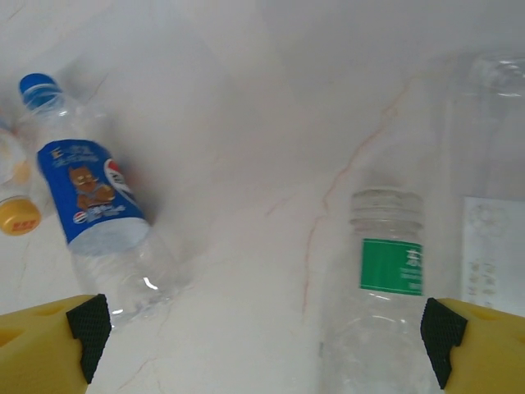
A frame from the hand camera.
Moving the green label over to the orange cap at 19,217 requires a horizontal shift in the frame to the left.
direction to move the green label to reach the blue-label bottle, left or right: left
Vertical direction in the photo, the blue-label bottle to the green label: down.
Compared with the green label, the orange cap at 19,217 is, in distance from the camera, farther.
